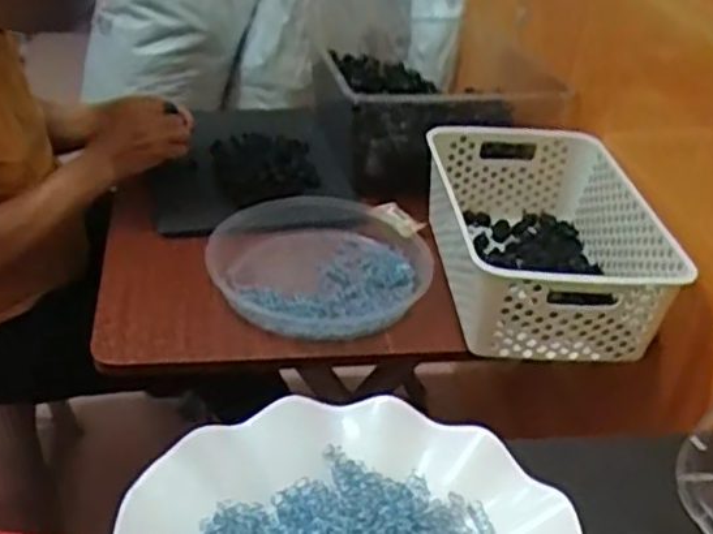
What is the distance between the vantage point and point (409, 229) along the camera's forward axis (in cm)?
95.7

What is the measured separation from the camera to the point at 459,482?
36.5 cm

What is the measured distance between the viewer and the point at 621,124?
1.069 metres

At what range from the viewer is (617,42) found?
1.052 meters

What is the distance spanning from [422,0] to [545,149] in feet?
2.345

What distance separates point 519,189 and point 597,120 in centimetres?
16.8

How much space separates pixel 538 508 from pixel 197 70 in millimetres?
1607

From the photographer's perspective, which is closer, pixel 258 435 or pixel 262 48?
pixel 258 435

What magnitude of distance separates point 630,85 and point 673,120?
7.2 cm

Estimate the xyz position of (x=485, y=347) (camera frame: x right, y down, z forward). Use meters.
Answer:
(0.124, 0.077, 0.787)

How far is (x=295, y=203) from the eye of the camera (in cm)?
97.2

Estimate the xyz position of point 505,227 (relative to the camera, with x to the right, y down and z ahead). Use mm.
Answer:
(178, -48, 979)

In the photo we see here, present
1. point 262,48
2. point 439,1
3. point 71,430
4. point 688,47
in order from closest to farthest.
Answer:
point 688,47, point 71,430, point 439,1, point 262,48

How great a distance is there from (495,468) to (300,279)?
21.93 inches

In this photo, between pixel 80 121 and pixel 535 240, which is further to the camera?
pixel 80 121

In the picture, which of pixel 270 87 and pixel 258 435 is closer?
pixel 258 435

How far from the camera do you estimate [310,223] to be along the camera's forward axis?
0.965 m

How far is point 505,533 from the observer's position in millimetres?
344

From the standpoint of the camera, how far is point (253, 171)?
41.56 inches

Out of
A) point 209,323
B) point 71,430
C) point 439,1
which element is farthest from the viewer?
point 439,1

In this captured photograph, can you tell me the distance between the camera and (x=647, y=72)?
104.6 centimetres

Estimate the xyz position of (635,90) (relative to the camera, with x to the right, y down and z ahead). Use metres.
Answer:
(0.357, -0.227, 1.054)

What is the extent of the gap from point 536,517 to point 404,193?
0.739m
